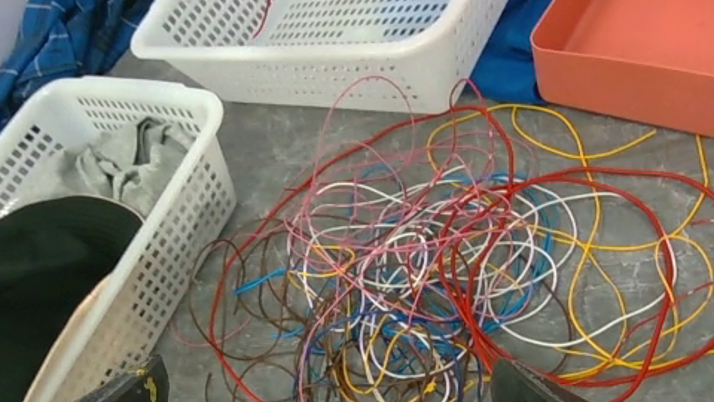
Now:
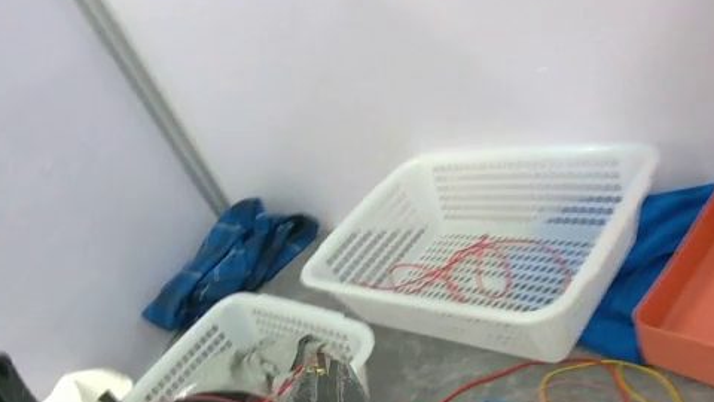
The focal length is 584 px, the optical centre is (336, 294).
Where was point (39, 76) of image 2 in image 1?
out of view
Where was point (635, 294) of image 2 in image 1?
[532, 18]
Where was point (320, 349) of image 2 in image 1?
[164, 133]
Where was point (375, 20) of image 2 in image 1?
out of view
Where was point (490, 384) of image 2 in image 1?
[370, 151]
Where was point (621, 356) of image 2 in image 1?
[515, 98]
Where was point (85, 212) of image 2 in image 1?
out of view
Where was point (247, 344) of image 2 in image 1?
[79, 143]
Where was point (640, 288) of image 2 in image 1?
[536, 14]
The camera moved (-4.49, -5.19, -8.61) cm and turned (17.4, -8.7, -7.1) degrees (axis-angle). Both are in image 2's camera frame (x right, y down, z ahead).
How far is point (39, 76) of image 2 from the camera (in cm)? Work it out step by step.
In image 1: out of view, so can't triangulate
Estimated depth ≈ 81.5 cm
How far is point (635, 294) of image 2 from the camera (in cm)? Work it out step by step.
In image 1: (532, 18)
Lens distortion: small
With the camera's turn undone = (532, 18) rotated by (-17.4, 8.7, 7.1) degrees = (637, 232)
Parallax in y = 232 − 294 = -62 px
Pixels from centre = 232 − 294 = -62 px
Depth = (focal length × move down − pixels from centre × move ahead) / parallax = (584 × (-5.19) − (-62) × (-8.61)) / (-62) = (-3030.96 − 533.82) / (-62) = -3564.78 / (-62) = 57.5 cm
